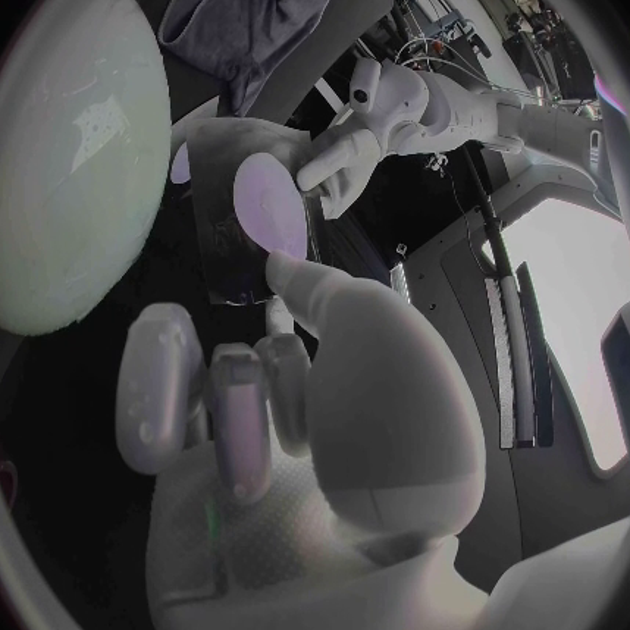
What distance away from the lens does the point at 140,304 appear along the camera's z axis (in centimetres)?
46.8

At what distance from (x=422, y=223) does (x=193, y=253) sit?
2706 mm

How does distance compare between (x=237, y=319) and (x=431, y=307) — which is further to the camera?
(x=431, y=307)

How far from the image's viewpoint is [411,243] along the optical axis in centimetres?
252.8

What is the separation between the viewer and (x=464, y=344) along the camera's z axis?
4.390 ft

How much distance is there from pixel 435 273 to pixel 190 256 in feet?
7.652

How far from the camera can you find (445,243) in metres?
2.142

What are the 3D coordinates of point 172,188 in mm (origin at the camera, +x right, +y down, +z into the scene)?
(-273, -197, 293)

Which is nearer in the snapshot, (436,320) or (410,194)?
(436,320)

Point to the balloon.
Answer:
[65, 166]

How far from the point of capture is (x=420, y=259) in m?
2.371

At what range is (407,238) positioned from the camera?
2.511 metres

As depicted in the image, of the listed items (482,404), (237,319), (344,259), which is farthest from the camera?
(344,259)

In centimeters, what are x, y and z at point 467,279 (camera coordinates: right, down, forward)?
(152.9, -30.1, 162.0)

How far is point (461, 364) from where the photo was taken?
127.8 centimetres

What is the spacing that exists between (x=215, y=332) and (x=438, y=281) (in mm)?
2185

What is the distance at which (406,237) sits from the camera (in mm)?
2509

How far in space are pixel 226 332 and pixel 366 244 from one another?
2.098 meters

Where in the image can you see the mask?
(241, 260)
